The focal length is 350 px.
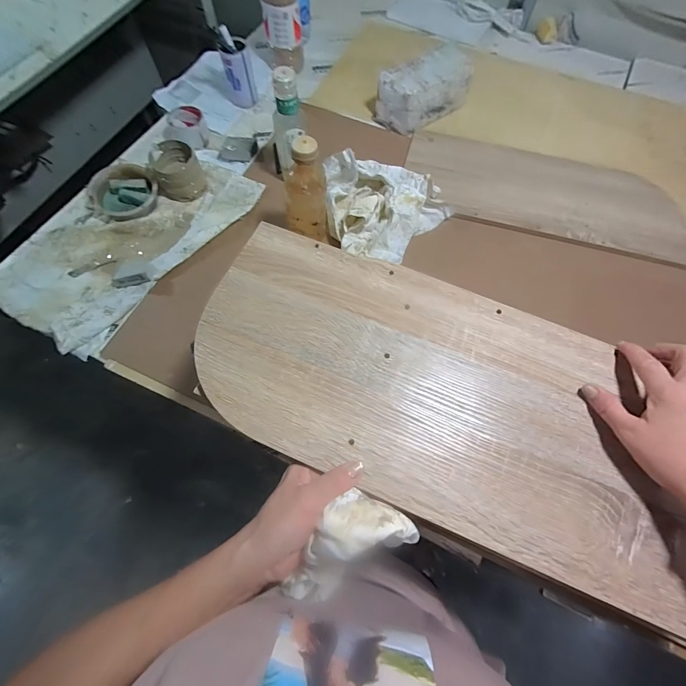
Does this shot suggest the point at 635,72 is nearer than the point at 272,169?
No

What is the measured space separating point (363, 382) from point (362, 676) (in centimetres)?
21.7

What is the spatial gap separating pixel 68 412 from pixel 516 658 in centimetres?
198.7

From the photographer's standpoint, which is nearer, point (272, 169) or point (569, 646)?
point (272, 169)

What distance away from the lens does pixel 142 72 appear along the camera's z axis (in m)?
1.598

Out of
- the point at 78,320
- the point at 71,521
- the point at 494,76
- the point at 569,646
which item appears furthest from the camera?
the point at 71,521

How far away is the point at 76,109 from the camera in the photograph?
4.516 ft

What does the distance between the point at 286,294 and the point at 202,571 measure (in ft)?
0.880

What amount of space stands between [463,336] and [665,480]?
20.4 centimetres

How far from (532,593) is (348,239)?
4.613 ft

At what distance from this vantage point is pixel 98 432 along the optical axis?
147.7 cm

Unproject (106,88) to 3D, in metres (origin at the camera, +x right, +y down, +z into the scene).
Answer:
(-0.982, -1.055, 1.467)

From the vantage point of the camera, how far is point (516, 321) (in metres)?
0.380

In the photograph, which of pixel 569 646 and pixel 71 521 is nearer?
pixel 569 646

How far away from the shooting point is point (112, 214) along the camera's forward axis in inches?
28.26

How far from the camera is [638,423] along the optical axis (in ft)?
0.992

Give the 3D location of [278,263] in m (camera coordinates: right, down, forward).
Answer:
(-0.075, -0.093, 0.409)

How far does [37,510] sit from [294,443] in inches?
66.36

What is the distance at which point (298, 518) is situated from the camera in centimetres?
28.4

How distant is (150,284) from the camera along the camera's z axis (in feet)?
2.145

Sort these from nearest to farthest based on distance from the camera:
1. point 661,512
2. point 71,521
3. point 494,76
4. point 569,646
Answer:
point 661,512 → point 494,76 → point 569,646 → point 71,521

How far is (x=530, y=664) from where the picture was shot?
1.179m

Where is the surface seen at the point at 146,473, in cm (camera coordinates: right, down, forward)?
(-80.8, 53.9, 142.9)
